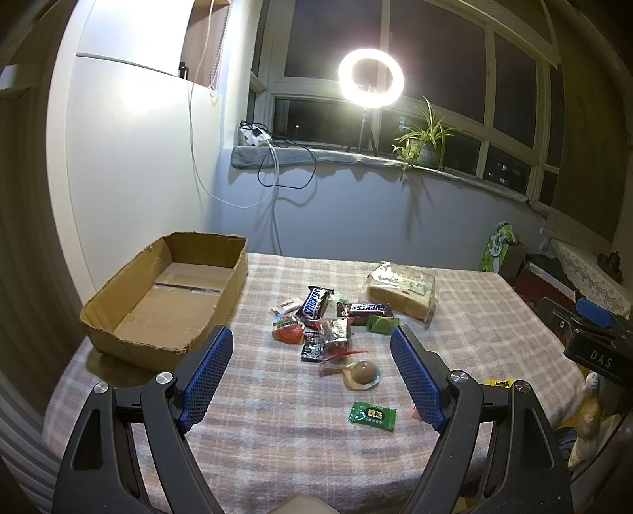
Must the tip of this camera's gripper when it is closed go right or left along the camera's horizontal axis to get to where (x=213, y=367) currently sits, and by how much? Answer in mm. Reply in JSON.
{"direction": "left", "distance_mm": 39}

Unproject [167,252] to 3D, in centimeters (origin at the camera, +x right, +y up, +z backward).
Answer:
(-26.9, 1.9, -39.5)

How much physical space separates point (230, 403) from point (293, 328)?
12.2cm

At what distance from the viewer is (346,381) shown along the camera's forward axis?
0.238 m

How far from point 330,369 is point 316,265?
240mm

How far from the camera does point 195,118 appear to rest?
19.92 inches

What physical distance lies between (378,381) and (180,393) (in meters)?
0.232

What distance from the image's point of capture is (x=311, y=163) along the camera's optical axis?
0.766m

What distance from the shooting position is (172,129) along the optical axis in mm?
419

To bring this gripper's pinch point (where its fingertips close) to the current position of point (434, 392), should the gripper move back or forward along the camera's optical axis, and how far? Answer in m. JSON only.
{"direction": "back", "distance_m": 0.065}

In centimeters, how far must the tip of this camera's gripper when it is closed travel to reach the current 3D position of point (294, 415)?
13.3

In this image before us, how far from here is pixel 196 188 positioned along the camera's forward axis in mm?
607

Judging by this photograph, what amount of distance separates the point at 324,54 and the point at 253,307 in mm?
1584

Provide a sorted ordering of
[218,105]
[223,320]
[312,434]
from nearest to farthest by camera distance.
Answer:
[312,434], [223,320], [218,105]

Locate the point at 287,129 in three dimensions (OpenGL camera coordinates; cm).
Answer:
(-15.8, 85.2, -138.6)

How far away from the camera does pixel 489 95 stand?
1136mm

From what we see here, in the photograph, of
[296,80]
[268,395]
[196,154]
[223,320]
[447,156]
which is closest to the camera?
[268,395]

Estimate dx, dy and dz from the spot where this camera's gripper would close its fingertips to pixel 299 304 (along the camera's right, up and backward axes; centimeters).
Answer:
(-1.8, -2.6, -22.3)

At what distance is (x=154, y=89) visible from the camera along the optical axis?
306 mm

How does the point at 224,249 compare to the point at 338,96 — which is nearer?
the point at 224,249

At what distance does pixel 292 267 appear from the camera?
452 millimetres

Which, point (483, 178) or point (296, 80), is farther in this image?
point (483, 178)

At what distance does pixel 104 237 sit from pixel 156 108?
0.902 feet

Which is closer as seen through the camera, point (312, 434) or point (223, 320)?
point (312, 434)

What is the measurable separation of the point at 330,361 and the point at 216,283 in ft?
0.729

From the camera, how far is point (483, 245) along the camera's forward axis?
2.926ft

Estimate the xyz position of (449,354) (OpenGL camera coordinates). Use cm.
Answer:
(18.9, -12.6, -28.1)
